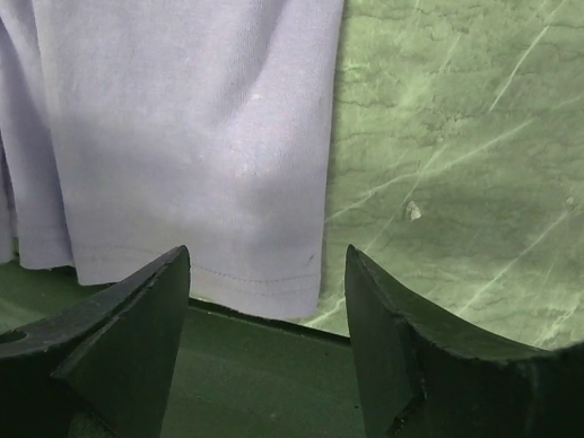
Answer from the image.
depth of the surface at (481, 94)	157 mm
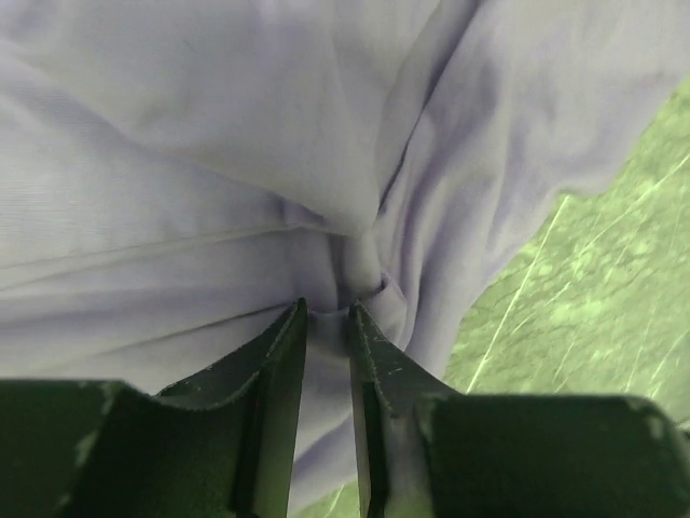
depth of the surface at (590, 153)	203 mm
